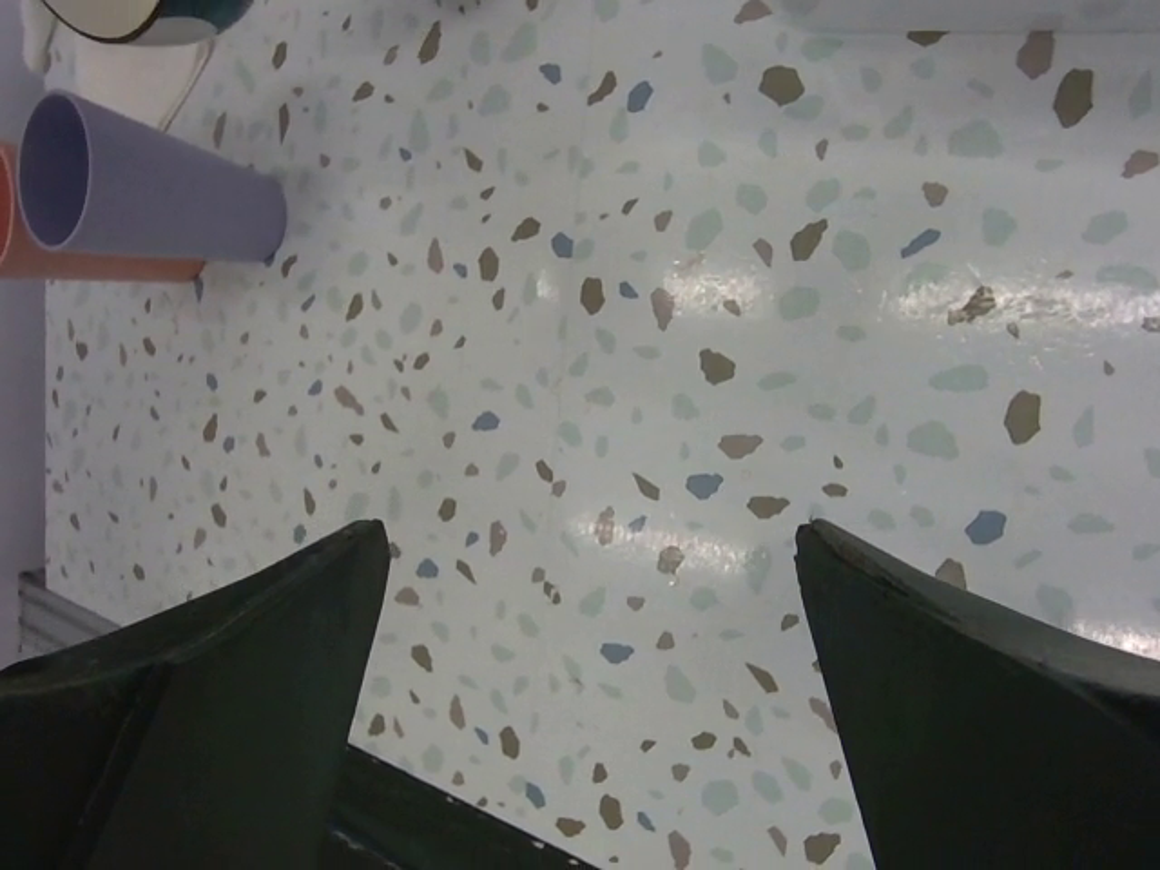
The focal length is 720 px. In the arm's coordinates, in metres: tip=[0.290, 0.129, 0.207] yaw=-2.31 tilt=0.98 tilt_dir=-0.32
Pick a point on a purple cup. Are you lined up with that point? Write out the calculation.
Purple cup: at (111, 185)
Spot straight below the gripper: (819, 481)
Error right in the picture: about -0.342 m
Error up in the picture: about 0.154 m
Picture right, in the arm's axes = (cos(yaw), sin(yaw)) = (cos(-2.31), sin(-2.31)) = (-0.674, -0.739)
Picture up, in the arm's axes = (-sin(yaw), cos(yaw)) = (0.739, -0.674)
Move = error right * picture right + error up * picture up = -0.342 * (-0.674, -0.739) + 0.154 * (0.739, -0.674) = (0.344, 0.149) m
Target = tip + move = (0.290, 0.129) + (0.344, 0.149) = (0.634, 0.278) m
Distance to move = sqrt(0.344^2 + 0.149^2) = 0.375 m
Lined up (within 0.02 m)? 0.375 >= 0.02, so no
